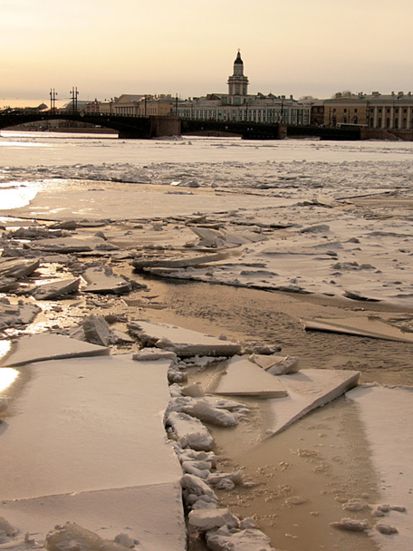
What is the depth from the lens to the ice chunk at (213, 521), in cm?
210.0
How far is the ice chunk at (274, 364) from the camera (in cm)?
350.8
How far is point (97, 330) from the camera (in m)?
3.891
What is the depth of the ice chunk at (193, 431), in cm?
270.3
